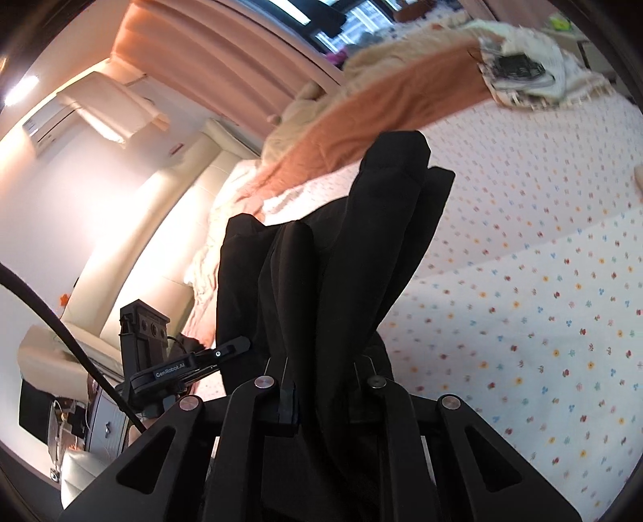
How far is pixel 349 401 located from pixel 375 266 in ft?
0.160

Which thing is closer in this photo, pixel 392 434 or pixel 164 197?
pixel 392 434

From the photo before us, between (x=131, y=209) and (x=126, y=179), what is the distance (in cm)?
24.1

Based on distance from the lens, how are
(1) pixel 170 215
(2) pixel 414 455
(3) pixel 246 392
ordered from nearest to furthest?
(2) pixel 414 455 → (3) pixel 246 392 → (1) pixel 170 215

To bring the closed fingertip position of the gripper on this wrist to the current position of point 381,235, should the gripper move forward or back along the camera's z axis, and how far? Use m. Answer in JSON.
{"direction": "back", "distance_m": 0.041}

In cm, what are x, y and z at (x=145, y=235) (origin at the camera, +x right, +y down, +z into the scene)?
(-88.2, -17.5, 109.0)

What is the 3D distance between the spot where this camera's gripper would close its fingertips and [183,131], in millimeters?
1893

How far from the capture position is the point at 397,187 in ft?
0.299

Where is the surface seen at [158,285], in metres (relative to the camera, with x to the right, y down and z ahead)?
(-0.763, 0.081, 1.056)

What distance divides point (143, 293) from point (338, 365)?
48.33 inches

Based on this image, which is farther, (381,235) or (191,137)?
(191,137)

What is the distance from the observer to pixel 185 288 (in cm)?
113.1

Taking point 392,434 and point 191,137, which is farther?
point 191,137

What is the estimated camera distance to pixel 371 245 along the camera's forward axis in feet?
0.292

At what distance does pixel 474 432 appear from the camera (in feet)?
0.172

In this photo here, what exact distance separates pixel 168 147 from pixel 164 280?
0.937 m

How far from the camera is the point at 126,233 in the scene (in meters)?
1.026

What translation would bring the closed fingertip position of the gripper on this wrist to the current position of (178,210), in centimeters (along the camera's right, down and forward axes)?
(-76.9, -36.2, 111.2)

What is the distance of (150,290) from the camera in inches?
40.03

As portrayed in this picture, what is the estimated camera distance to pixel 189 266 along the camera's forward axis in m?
1.181

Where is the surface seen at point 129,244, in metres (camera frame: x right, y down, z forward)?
(-0.941, -0.122, 1.022)

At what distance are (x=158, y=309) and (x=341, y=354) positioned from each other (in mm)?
1204

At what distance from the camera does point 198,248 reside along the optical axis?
124.4cm

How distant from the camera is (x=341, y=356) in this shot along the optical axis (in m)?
0.084

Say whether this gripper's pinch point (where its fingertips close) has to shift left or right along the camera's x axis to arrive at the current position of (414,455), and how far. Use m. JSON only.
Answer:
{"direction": "right", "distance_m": 0.023}

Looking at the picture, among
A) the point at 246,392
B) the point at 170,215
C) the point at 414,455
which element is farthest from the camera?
the point at 170,215
